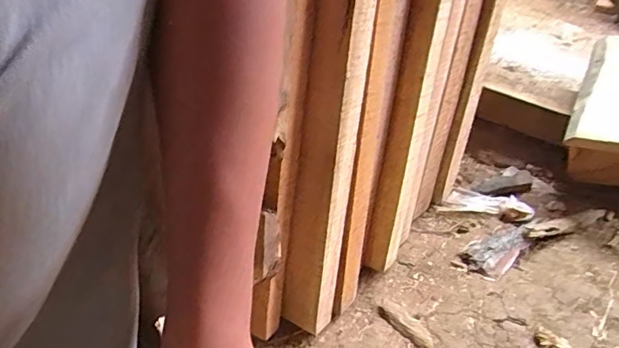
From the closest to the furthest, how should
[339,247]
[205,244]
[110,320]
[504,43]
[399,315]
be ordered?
1. [205,244]
2. [110,320]
3. [339,247]
4. [399,315]
5. [504,43]

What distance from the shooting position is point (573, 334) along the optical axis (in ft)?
1.868

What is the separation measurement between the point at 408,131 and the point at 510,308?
9.89 inches

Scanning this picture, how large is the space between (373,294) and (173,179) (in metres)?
0.431

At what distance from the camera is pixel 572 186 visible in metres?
0.785

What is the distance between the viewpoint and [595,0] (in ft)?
4.536

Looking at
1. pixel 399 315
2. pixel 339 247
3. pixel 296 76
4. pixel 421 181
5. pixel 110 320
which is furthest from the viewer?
pixel 421 181

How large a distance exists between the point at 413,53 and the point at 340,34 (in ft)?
0.456

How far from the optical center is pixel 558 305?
0.603 metres

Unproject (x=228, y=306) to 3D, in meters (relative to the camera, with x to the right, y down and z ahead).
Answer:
(-0.041, 0.068, 0.252)

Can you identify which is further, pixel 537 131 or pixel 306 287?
pixel 537 131

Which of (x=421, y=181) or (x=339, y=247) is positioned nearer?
(x=339, y=247)

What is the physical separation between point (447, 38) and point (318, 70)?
0.200 meters

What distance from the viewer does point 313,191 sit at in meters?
0.477

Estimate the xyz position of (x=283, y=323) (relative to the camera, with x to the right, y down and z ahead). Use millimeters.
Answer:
(-30, 173, 569)

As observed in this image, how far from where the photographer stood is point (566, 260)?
663 mm

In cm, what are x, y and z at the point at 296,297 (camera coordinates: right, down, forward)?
(-1.4, 13.6, 54.2)

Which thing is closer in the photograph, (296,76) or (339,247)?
(296,76)

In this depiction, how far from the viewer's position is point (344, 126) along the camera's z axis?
1.464ft

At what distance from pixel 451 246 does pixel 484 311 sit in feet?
0.373

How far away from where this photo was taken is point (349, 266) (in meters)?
0.561

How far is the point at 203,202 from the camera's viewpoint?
0.234 m

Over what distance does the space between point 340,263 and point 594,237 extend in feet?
1.304
